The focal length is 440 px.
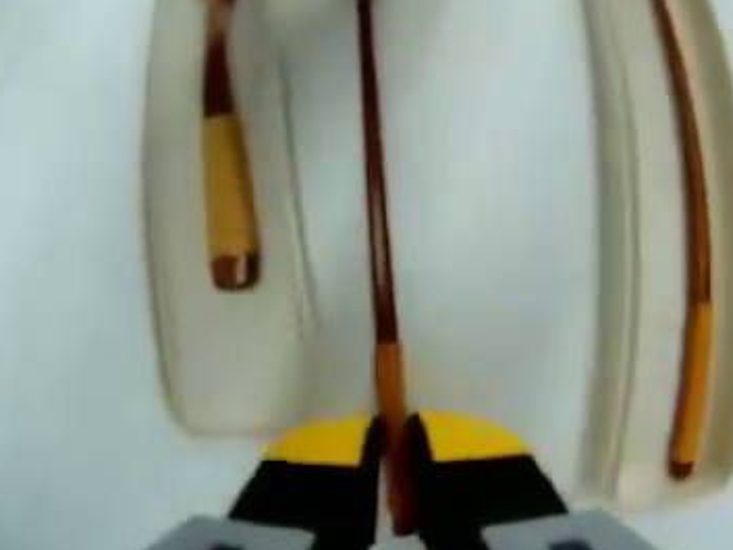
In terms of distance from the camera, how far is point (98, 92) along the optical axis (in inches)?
5.76

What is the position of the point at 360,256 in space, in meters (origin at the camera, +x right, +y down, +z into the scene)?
(-0.002, -0.006, 0.130)

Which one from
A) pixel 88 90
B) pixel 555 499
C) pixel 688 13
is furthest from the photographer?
pixel 88 90

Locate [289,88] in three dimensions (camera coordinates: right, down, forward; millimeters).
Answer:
(-27, -63, 137)

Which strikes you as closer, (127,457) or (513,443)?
(513,443)

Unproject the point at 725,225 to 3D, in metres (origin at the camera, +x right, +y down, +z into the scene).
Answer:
(0.122, -0.013, 0.110)

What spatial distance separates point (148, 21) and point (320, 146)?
0.10m

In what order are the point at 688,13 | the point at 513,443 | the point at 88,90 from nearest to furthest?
the point at 513,443, the point at 688,13, the point at 88,90

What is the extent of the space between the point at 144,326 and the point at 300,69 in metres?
0.10

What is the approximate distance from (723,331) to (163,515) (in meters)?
0.20

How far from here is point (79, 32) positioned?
0.15 metres

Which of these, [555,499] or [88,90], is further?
[88,90]

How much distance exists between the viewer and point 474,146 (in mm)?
129

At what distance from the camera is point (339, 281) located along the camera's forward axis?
0.427 ft

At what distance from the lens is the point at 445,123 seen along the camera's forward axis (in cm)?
13.1

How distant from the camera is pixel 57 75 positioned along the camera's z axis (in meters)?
0.15

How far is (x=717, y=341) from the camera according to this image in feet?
0.35

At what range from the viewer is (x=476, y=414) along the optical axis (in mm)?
123

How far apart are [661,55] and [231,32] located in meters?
0.17

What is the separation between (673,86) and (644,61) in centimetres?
1.5

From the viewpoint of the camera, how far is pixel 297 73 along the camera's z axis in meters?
0.14

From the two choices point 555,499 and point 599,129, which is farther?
point 599,129

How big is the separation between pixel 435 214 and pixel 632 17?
0.382 feet
